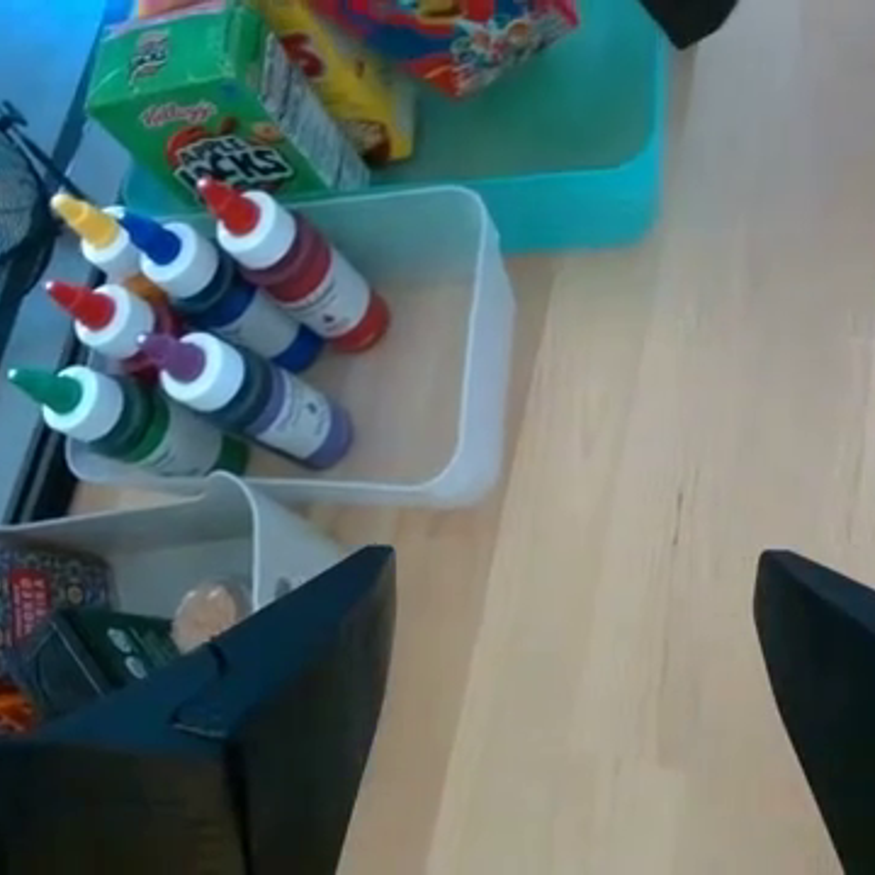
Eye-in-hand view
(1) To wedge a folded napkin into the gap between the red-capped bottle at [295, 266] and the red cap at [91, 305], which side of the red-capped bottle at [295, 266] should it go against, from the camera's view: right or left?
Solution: Left.
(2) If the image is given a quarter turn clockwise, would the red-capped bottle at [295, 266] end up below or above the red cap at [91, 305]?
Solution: Below.
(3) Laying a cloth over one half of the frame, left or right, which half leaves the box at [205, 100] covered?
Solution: Left.
